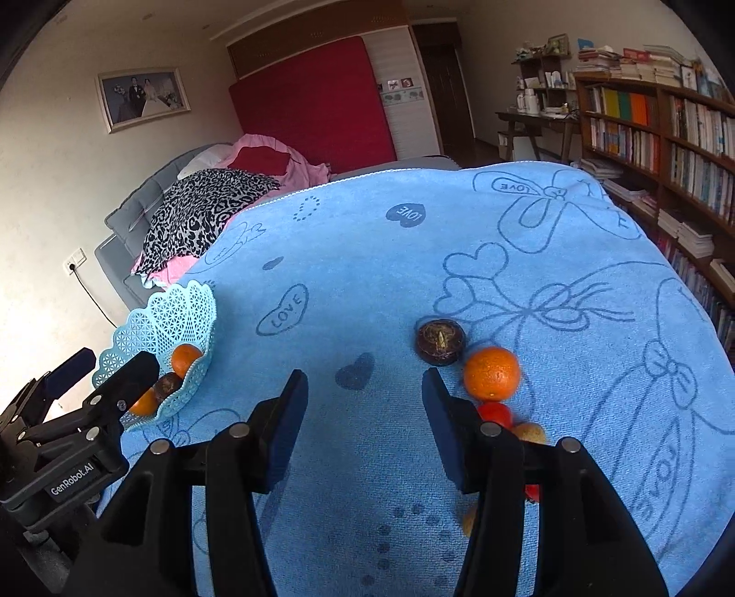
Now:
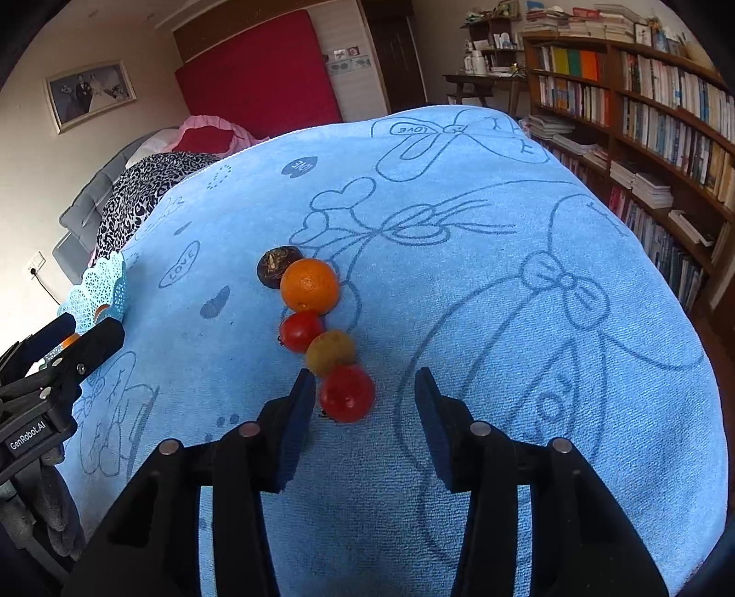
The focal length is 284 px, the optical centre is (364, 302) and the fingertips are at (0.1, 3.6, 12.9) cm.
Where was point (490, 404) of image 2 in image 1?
[632, 472]
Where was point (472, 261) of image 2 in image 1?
[610, 349]
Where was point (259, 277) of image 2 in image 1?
[418, 351]
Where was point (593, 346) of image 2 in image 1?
[688, 421]
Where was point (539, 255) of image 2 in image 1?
[653, 343]
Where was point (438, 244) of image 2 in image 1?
[582, 330]
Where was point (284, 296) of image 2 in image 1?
[469, 383]
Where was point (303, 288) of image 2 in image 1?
[498, 380]
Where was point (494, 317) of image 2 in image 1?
[631, 402]
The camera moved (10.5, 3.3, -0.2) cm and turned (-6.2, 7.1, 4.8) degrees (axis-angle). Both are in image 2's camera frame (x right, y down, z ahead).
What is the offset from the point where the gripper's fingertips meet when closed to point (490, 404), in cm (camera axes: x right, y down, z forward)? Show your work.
Match in image 1: (632, 472)
Lens distortion: too large to triangulate
Depth by eye ≈ 12.5 cm
Right of the camera ≈ 6.3 cm
Down from the camera ≈ 5.1 cm
Offset = (right, down, depth) - fingertips = (6.3, 5.1, 12.5) - (0.1, 3.6, 12.9) = (6.2, 1.5, -0.4) cm
Between the fingers? no
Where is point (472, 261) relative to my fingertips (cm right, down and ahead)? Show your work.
Match in image 1: (610, 349)
Lens distortion: too large to triangulate
Depth by eye ≈ 19.2 cm
Right of the camera ≈ 7.7 cm
Down from the camera ≈ -3.0 cm
Offset = (right, down, depth) - fingertips = (7.7, -3.0, 19.2) - (0.1, 3.6, 12.9) = (7.6, -6.6, 6.3) cm
Between the fingers? no
